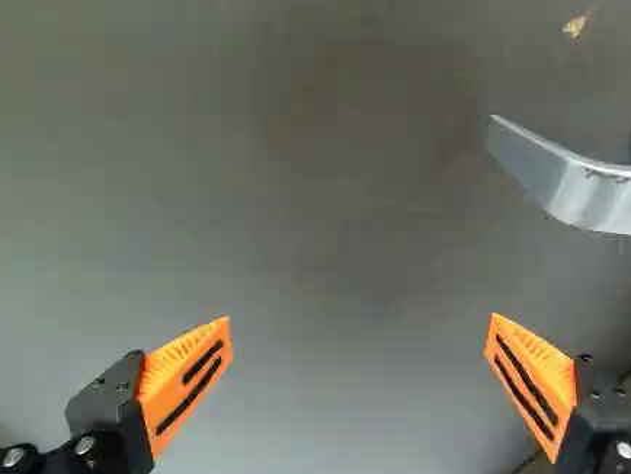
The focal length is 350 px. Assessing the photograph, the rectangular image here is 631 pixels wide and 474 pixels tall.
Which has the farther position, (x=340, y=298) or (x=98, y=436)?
(x=340, y=298)

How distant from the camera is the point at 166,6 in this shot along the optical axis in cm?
15.3

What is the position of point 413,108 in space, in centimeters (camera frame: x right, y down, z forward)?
(4.6, -6.0, 15.9)

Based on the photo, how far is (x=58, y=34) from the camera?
16.8cm

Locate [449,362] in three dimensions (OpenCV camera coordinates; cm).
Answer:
(11.6, 10.9, 28.8)

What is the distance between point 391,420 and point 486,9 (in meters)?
0.39

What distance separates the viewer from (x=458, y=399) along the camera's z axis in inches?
12.92

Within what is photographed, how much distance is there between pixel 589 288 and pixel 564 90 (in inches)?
5.58

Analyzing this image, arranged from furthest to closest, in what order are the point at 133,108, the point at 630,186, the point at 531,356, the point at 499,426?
the point at 499,426 → the point at 133,108 → the point at 531,356 → the point at 630,186

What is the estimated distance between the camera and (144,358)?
0.14 meters

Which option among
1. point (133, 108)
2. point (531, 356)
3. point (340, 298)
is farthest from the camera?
point (340, 298)

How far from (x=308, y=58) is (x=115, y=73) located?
0.09 m

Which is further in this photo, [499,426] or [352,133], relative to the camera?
[499,426]

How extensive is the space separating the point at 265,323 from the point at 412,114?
19.8 cm

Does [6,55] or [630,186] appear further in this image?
[6,55]

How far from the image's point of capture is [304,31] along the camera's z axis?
0.15 metres

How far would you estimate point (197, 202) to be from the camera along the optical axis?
0.707ft

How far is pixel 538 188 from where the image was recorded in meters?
0.12

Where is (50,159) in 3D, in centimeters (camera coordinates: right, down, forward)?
(-15.0, -4.4, 21.3)

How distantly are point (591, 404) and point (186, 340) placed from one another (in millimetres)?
156

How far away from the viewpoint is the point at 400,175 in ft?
0.60

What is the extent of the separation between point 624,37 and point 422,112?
0.08 m

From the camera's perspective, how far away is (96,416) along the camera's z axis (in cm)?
11.2
